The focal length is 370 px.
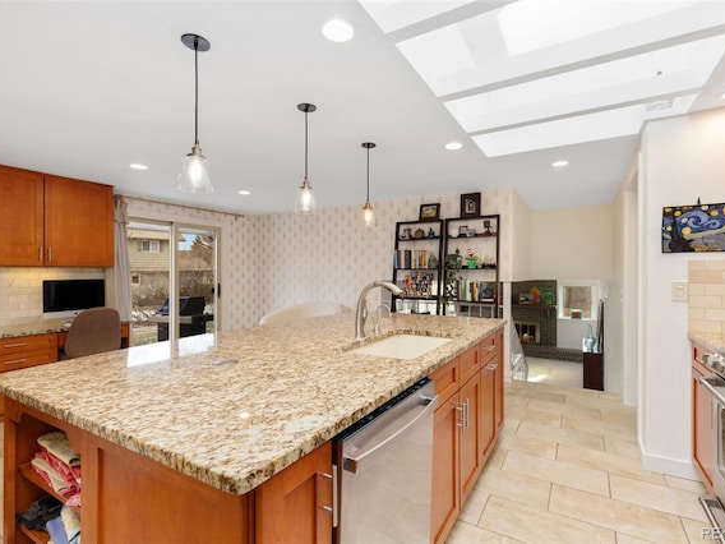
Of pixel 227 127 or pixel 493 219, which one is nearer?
pixel 227 127

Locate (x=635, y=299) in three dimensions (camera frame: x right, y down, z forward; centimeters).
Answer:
(252, 25, 332)

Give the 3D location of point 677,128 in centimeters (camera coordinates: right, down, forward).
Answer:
(200, -91, 228)

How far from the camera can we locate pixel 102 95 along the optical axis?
2.21m

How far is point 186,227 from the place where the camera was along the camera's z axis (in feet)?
18.3

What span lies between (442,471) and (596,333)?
4949mm

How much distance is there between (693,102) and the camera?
6.91 feet

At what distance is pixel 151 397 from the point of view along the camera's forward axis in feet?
3.56

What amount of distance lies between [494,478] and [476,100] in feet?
8.40

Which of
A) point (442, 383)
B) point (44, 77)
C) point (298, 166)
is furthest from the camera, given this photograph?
point (298, 166)

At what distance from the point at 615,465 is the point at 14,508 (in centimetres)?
312

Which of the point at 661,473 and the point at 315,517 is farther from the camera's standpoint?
the point at 661,473

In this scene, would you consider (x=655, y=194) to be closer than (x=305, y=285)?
Yes

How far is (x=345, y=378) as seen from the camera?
126 cm

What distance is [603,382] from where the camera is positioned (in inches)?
178

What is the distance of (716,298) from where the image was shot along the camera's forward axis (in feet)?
7.14

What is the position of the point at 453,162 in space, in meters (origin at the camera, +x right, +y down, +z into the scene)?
(0.86, -1.03, 3.44)

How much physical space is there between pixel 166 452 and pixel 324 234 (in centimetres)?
517

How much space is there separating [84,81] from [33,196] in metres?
2.51

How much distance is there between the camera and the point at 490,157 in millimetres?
3263

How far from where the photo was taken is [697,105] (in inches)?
83.9

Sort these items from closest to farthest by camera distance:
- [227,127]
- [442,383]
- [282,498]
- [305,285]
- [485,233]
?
[282,498]
[442,383]
[227,127]
[485,233]
[305,285]

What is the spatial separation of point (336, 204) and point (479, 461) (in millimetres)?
4153
